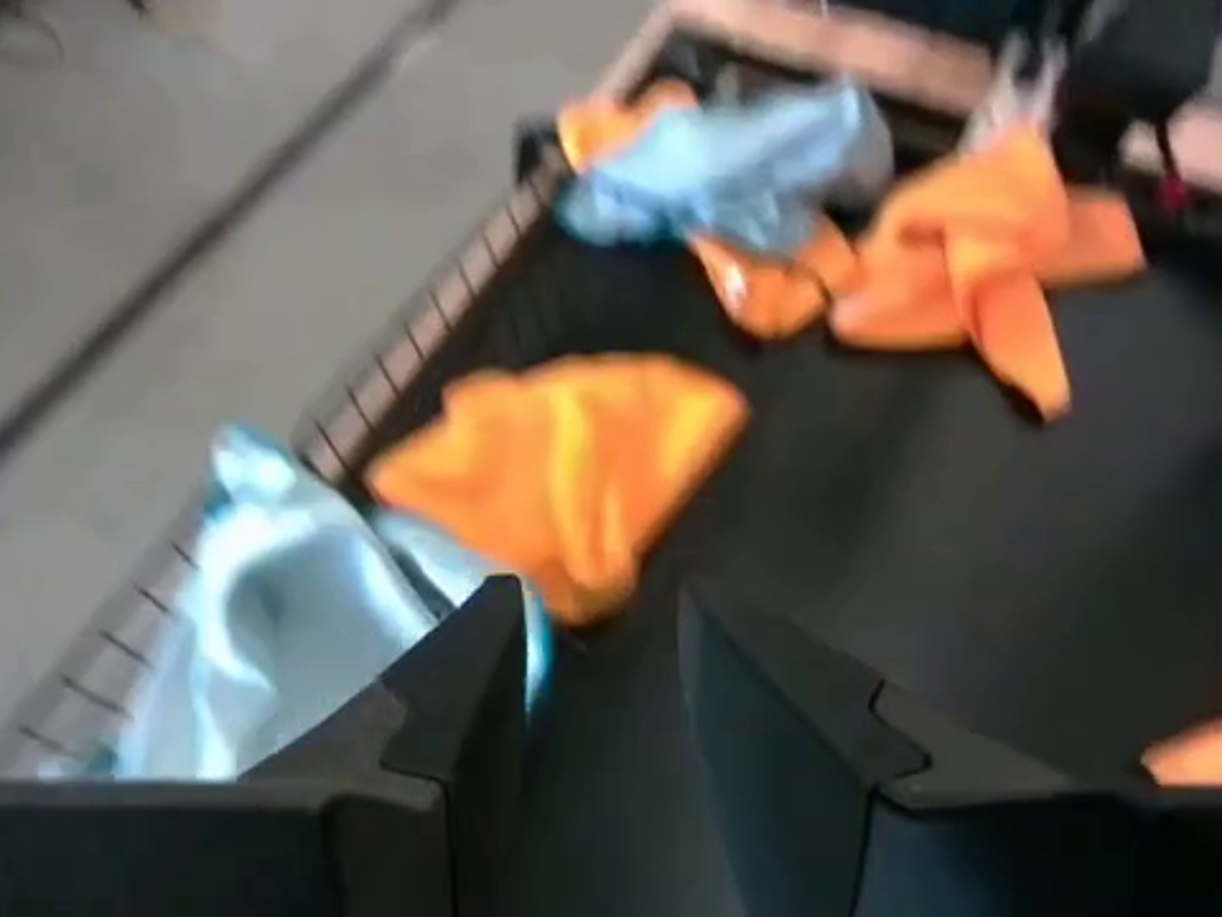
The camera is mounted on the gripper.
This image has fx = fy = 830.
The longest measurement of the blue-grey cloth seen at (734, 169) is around 28 cm.
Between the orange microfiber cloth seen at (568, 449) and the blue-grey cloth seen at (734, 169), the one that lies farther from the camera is the blue-grey cloth.
